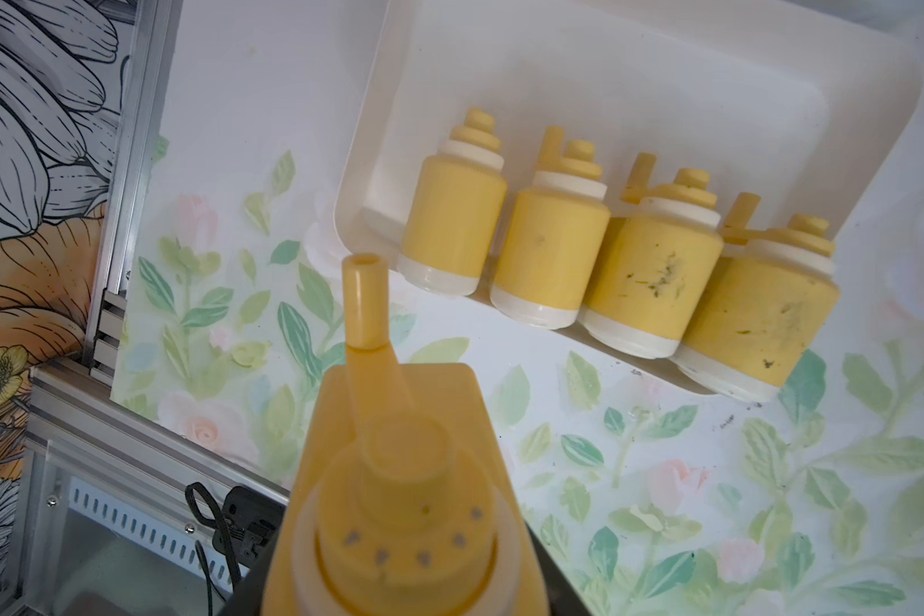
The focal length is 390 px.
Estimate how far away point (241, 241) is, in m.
0.306
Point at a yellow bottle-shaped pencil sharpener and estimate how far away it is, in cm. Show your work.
Position in the image: (462, 186)
Edge pixels: (416, 188), (499, 213)
Apparent size = sqrt((499 - 416)^2 + (213 - 188)^2) = 87 px
Real size ≈ 4.4 cm
Depth = focal length * real size / apparent size = 390 * 4.4 / 87 = 19.7 cm
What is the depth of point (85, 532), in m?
0.405
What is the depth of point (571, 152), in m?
0.189
